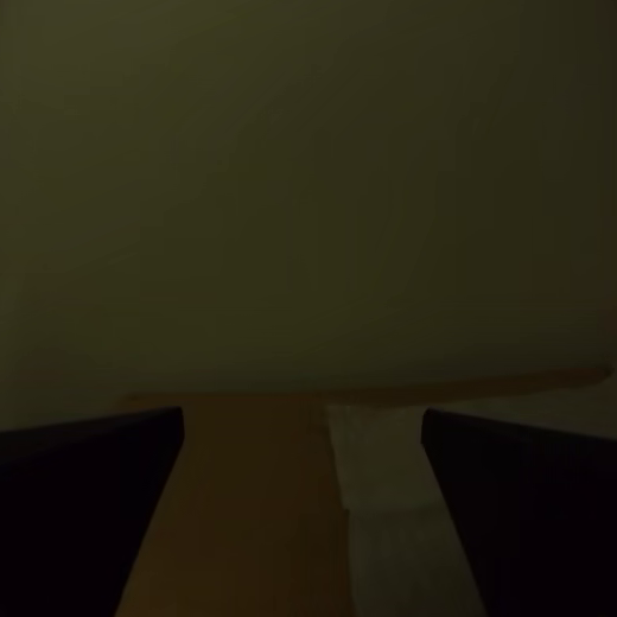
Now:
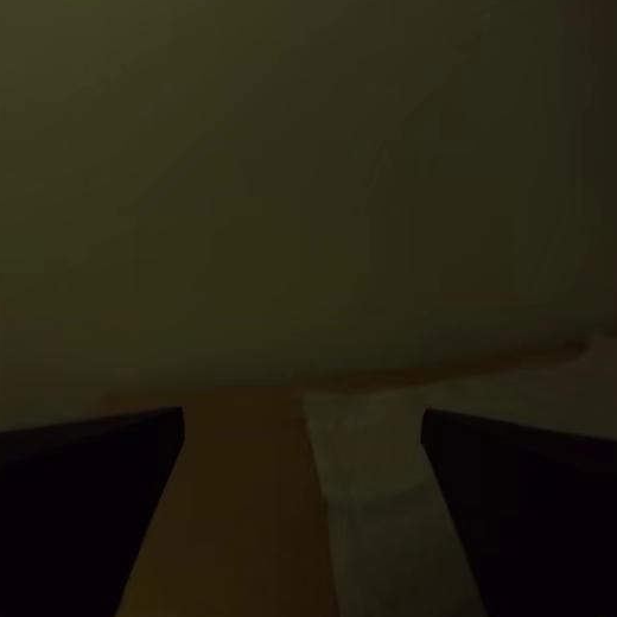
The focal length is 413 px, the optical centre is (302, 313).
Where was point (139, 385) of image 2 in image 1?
[162, 384]
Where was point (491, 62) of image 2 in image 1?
[527, 82]
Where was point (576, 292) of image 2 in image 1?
[600, 317]
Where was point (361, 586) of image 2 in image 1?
[377, 596]
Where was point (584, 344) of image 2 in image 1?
[606, 369]
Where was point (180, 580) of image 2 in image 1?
[194, 580]
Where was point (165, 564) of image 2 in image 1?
[180, 562]
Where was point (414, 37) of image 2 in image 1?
[453, 54]
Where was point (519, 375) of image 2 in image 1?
[541, 396]
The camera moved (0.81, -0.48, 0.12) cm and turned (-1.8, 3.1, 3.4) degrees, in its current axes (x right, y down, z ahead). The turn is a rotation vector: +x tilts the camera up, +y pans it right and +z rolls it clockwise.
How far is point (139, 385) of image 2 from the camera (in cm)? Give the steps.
Same point in image 1: (162, 384)
Lens distortion: too large to triangulate
Depth by eye: about 56.4 cm
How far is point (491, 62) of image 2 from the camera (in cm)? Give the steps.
Same point in image 1: (527, 82)
Lens distortion: too large to triangulate
Depth by eye: about 48.2 cm
